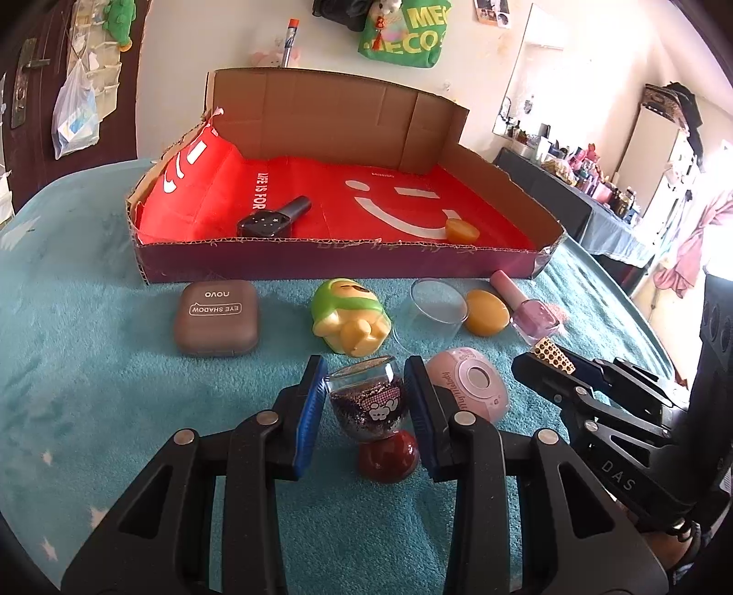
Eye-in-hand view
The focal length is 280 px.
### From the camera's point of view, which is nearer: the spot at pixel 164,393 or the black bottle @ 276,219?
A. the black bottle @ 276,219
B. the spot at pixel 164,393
B

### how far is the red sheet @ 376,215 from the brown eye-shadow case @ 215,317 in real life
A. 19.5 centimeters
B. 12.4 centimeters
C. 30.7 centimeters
A

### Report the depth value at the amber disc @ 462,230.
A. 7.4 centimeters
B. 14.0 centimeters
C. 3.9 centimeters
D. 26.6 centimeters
D

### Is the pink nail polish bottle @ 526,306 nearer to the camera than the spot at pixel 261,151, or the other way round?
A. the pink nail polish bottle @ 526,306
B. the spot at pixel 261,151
A

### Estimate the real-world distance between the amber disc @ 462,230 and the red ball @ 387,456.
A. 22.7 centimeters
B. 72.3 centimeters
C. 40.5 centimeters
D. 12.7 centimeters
A

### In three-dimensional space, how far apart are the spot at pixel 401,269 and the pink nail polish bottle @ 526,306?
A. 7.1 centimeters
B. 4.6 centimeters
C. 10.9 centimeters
C

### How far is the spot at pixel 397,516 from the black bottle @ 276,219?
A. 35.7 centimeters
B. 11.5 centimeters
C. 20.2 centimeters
C

